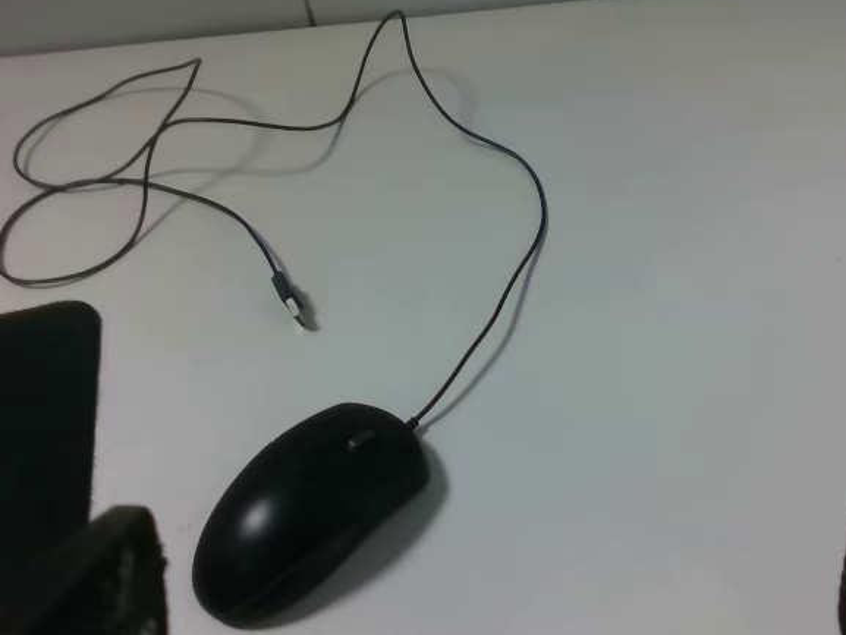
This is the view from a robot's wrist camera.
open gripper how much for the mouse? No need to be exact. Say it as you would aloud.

Six centimetres

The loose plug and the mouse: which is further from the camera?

The loose plug

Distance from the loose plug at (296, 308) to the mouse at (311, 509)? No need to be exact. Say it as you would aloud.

Fourteen centimetres

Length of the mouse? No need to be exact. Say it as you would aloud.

Eleven centimetres

